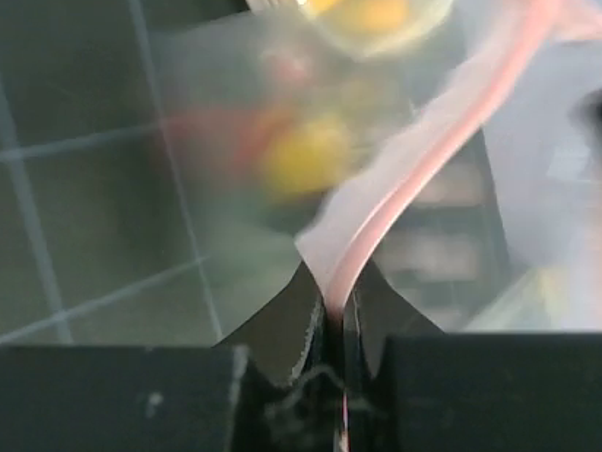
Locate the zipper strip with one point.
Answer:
(440,154)

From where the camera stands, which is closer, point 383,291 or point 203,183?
point 383,291

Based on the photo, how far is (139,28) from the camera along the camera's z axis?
1.410 ft

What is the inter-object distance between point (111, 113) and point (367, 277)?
346 millimetres

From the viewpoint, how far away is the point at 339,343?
0.106m

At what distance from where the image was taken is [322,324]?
9.8 cm

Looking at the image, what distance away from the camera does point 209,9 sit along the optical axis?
47.0cm

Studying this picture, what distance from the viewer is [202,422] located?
0.035m

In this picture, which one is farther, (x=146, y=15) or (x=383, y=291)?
(x=146, y=15)

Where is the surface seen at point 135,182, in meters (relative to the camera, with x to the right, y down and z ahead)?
(-0.119, -0.032, 0.425)

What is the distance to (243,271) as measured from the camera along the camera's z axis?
0.483 m

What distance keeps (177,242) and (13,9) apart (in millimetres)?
191

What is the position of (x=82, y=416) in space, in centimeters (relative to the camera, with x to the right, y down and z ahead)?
(-1.2, 1.0, 3.4)

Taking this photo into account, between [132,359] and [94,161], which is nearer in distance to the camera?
[132,359]

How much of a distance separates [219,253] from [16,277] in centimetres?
14.7

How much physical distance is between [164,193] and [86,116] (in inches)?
3.04

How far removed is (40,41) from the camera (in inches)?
15.16

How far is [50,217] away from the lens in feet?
1.270
